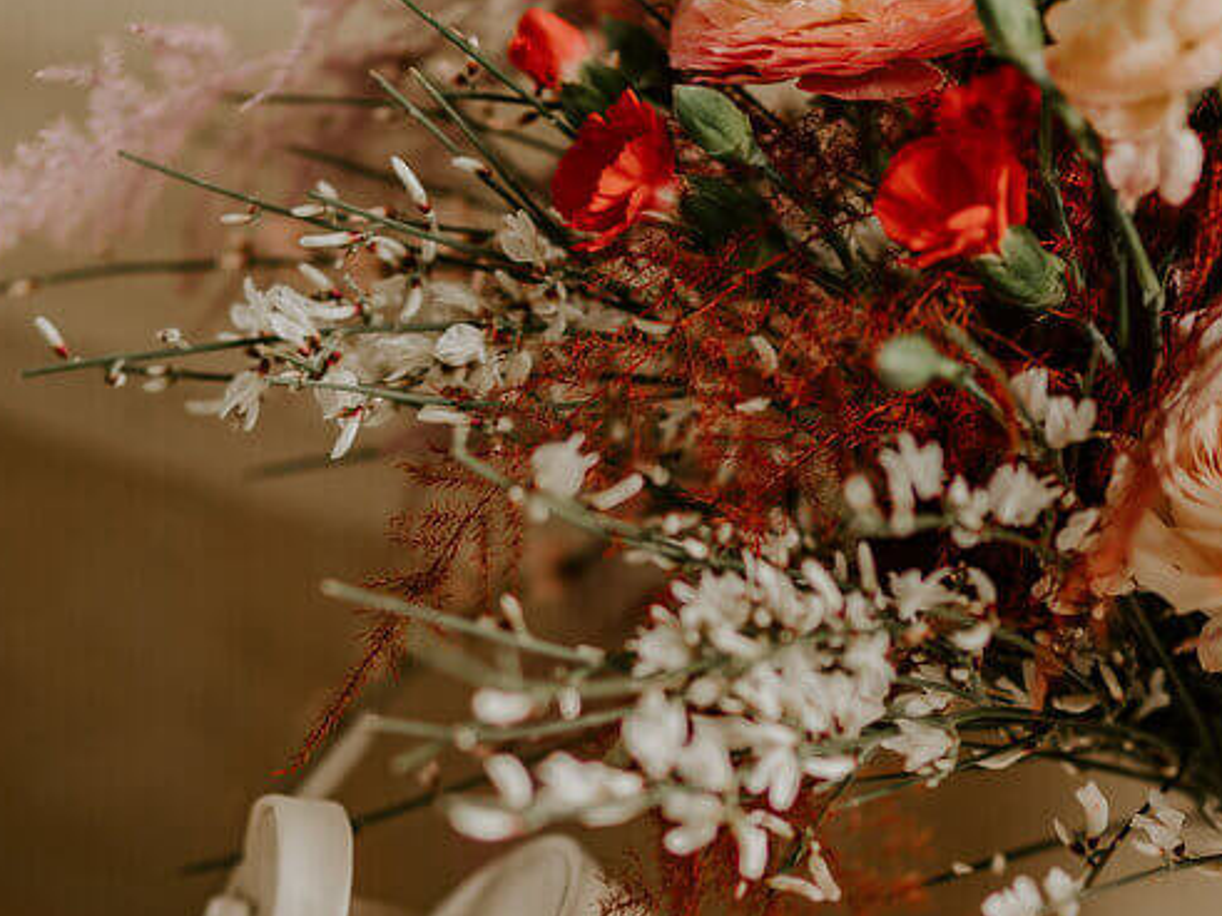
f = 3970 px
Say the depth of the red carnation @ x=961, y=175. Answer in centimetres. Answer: About 70.4 cm from the camera.
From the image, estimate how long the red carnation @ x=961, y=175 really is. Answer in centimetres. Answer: I'd say 3.8 cm.
